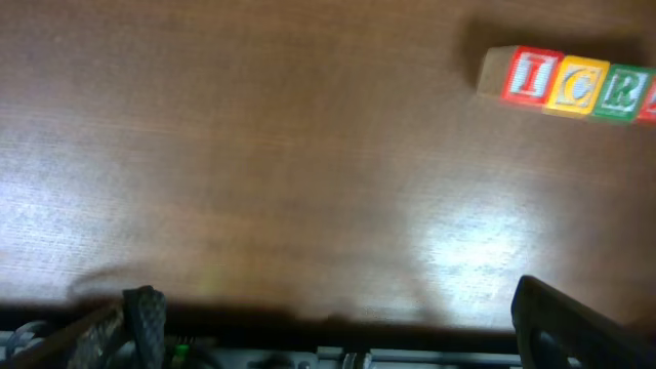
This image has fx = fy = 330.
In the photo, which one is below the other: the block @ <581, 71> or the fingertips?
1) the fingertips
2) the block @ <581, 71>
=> 1
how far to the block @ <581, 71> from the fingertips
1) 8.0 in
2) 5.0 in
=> 1
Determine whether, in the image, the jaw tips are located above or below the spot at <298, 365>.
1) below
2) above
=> 2
